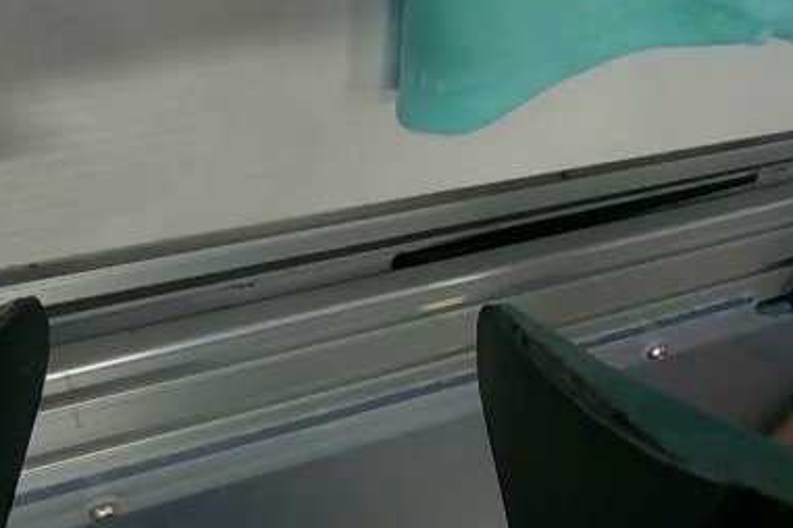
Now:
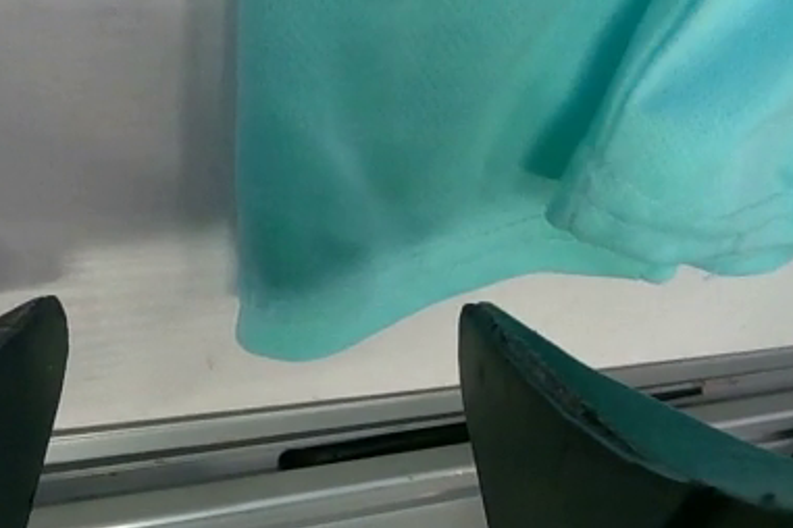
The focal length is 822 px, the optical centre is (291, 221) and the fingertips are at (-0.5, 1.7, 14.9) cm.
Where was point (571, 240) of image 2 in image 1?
[684, 10]
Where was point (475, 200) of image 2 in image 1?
out of view
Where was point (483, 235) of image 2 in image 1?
[610, 12]
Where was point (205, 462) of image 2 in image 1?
[326, 268]
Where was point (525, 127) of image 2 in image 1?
out of view
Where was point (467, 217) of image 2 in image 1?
out of view
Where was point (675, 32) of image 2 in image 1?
out of view
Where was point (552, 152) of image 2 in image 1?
out of view
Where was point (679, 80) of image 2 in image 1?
out of view
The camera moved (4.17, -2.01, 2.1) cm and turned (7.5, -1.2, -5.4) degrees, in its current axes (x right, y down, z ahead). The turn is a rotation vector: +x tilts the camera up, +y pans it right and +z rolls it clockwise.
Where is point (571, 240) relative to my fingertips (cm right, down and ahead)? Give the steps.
Same point in image 1: (684, 10)
Lens distortion: small
Without the rotation = (684, 10) rotated by (-7.5, 1.2, 5.4) degrees = (710, 158)
Parallax in x = 710 - 571 = 139 px
Pixels from centre = 710 - 291 = 419 px
Depth = (focal length · move right - pixels from centre · move ahead) / parallax = (822 · 4.17 - 419 · 2.1) / 139 = (3427.74 - 879.9) / 139 = 2547.84 / 139 = 18.3 cm
Right of the camera = (x - centre x) · depth / focal length = (571 - 291) · 18.3 / 822 = 6.2 cm
Down from the camera = (y - centre y) · depth / focal length = (240 - 221) · 18.3 / 822 = 0.4 cm
From the fingertips = (right, down, depth) - fingertips = (6.2, 0.4, 18.3) - (-0.5, 1.7, 14.9) = (6.7, -1.3, 3.4) cm
Is that point where the fingertips would close? no
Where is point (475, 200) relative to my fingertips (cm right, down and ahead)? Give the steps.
Same point in image 1: out of view, so can't triangulate
Depth ≈ 17.2 cm
Right of the camera = (x - centre x) · depth / focal length = (475 - 291) · 17.2 / 822 = 3.9 cm
Down from the camera = (y - centre y) · depth / focal length = (200 - 221) · 17.2 / 822 = -0.4 cm
From the fingertips = (right, down, depth) - fingertips = (3.9, -0.4, 17.2) - (-0.5, 1.7, 14.9) = (4.4, -2.1, 2.3) cm
Is that point where the fingertips would close? no
